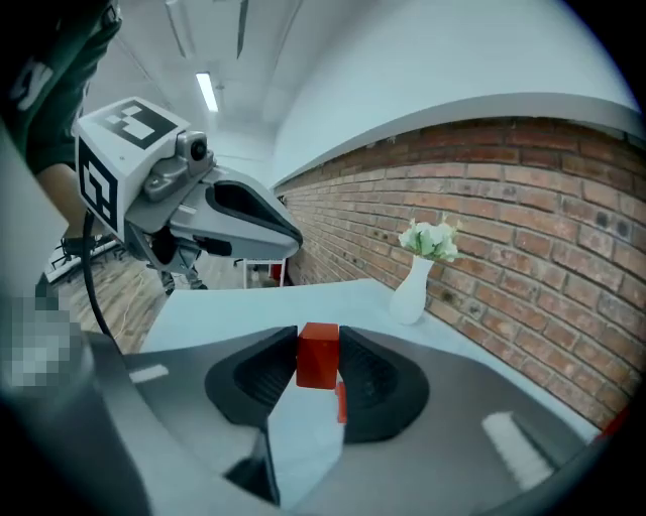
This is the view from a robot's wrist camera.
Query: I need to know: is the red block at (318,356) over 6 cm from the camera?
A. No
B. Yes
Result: B. Yes
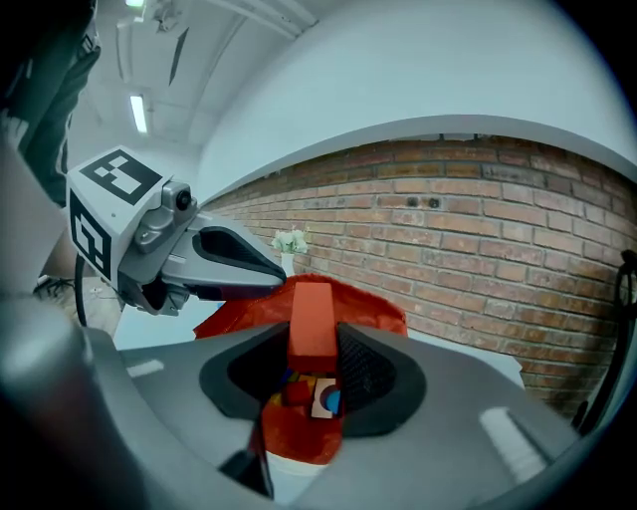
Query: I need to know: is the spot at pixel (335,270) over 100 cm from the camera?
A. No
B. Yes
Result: A. No
